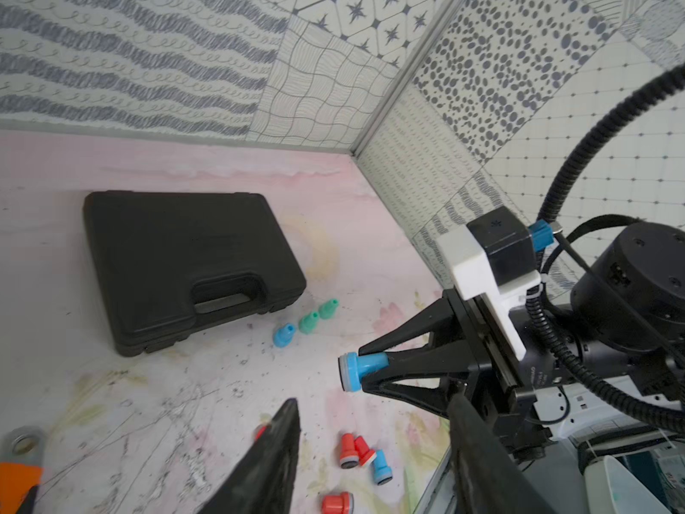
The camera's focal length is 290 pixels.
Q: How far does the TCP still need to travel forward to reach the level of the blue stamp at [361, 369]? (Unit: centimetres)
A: approximately 8.8cm
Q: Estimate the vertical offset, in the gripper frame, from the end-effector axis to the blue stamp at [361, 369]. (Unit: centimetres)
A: 8.0cm down
